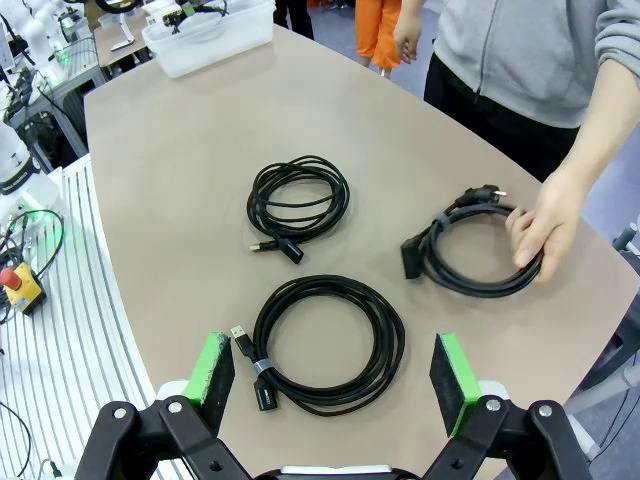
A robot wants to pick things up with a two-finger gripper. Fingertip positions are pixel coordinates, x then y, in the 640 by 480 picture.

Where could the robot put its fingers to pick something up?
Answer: [[242, 205], [276, 207]]

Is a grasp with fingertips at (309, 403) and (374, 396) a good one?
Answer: No

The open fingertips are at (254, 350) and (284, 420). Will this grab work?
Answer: No

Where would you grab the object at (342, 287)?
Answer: [[361, 335], [409, 322]]

